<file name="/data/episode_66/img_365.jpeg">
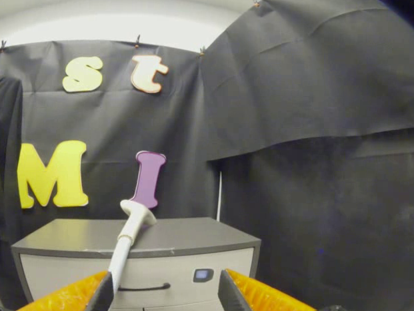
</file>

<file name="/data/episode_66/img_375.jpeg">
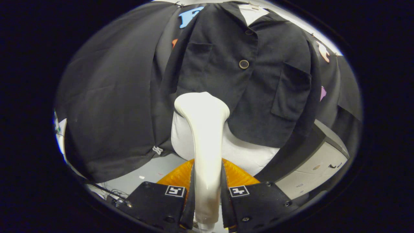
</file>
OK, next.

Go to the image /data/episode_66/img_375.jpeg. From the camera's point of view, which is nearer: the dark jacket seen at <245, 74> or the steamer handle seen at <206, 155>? steamer handle
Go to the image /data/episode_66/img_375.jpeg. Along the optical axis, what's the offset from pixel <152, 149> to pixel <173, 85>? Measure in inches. -29.3
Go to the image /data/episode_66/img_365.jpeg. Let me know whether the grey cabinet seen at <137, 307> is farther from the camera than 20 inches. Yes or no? No
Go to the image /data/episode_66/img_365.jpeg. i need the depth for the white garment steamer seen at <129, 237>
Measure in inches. 14.6
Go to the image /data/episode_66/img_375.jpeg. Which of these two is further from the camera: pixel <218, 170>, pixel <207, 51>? pixel <207, 51>
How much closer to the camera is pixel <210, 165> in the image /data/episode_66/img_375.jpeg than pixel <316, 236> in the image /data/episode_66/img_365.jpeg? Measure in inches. 15.2
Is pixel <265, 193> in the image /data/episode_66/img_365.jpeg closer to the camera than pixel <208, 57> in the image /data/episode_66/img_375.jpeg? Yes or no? No
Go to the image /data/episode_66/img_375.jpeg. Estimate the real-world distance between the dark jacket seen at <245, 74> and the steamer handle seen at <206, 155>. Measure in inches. 8.1
